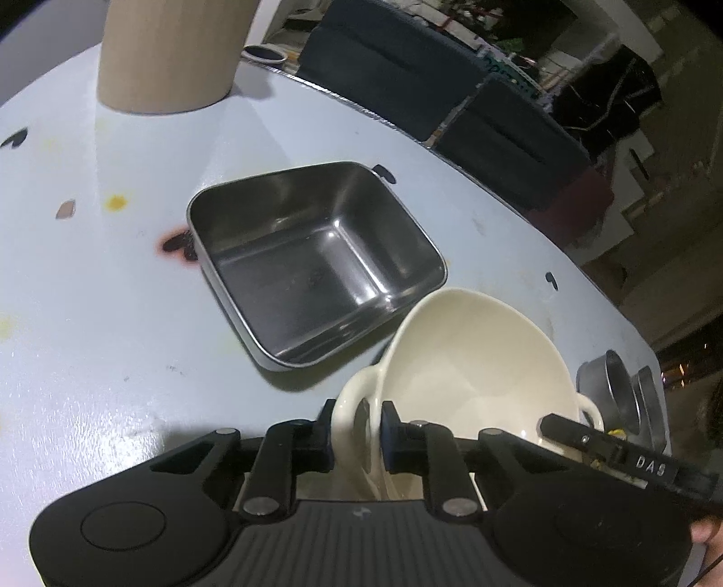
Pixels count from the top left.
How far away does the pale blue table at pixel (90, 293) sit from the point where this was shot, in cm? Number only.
13.3
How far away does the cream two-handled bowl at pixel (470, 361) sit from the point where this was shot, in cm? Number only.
21.3
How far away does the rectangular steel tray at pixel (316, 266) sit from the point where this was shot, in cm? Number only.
20.9
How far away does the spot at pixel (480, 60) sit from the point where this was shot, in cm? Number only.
48.5
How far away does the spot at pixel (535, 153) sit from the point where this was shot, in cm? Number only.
67.7
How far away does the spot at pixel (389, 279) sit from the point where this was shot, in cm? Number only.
22.5
